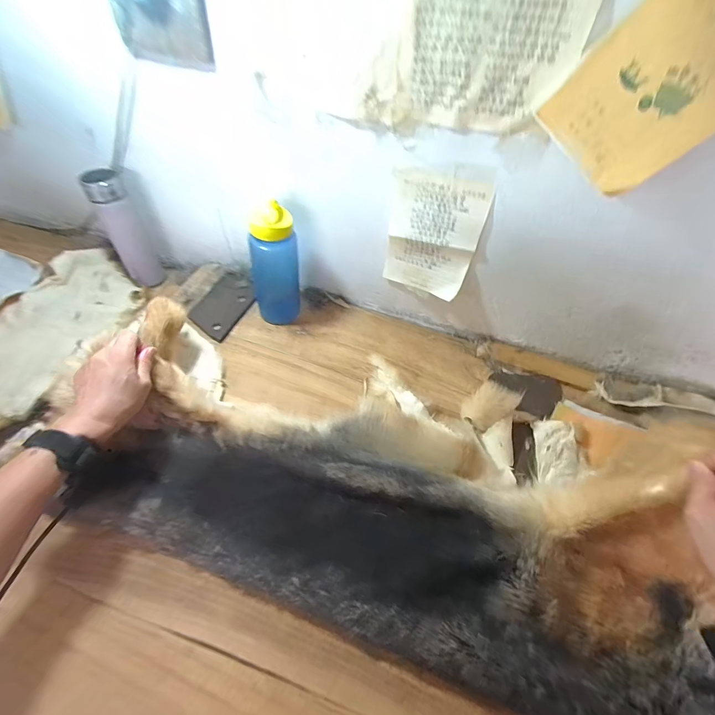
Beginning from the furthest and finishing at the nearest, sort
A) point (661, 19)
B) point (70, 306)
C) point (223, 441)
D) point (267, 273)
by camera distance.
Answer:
1. point (70, 306)
2. point (267, 273)
3. point (223, 441)
4. point (661, 19)

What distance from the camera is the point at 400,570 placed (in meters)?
0.430

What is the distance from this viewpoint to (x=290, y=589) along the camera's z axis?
1.361ft

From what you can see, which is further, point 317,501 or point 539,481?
point 539,481

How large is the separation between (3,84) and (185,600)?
0.894 m

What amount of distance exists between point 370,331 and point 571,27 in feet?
1.585

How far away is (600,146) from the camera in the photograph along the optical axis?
1.226 ft

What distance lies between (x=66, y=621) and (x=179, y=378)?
0.296 m

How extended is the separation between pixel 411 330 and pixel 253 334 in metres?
0.309

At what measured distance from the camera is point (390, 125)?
460 mm

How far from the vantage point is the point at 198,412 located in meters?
0.502

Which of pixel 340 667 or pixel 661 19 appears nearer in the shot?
pixel 661 19

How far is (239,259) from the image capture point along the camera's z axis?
0.732m

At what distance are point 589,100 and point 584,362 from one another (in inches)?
17.50

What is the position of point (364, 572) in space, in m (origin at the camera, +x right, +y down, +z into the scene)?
(0.008, 0.261, 0.429)

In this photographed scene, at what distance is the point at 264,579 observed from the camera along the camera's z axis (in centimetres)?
41.9

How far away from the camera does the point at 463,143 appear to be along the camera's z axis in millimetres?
451

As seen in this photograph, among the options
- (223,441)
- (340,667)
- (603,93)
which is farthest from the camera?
(223,441)

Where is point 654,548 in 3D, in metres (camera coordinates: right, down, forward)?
(0.351, 0.225, 0.418)

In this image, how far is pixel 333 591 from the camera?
16.20 inches

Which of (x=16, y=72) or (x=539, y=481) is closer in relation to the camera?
(x=539, y=481)

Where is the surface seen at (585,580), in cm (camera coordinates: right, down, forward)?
(27.1, 26.6, 42.1)

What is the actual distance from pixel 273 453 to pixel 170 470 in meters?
0.138
